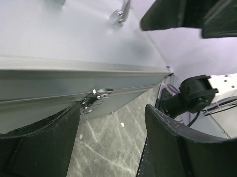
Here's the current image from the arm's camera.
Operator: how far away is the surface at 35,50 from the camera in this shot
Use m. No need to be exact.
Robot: About 0.08 m.
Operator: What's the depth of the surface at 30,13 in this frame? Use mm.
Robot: About 95 mm.
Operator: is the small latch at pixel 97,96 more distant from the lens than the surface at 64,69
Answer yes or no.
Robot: Yes.
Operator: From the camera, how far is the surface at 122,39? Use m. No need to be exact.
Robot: About 0.17 m.
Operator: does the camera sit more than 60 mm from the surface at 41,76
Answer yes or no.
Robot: Yes.
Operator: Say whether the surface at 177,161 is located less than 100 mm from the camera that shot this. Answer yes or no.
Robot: Yes.
